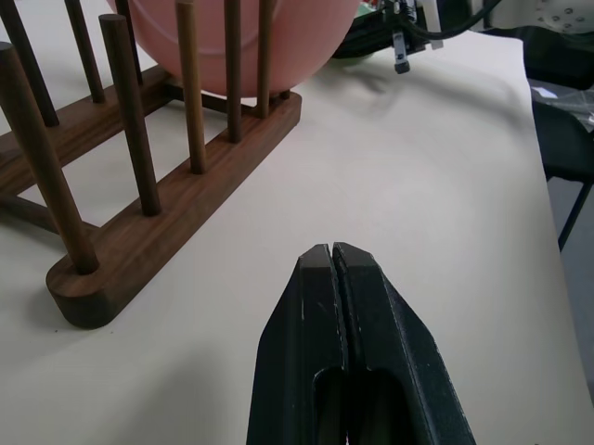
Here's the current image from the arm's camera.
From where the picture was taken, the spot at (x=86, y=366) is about 128mm away.
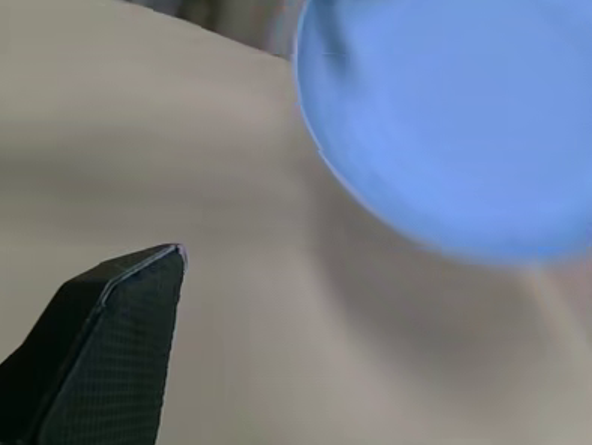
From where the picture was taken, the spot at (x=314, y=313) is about 383mm away.
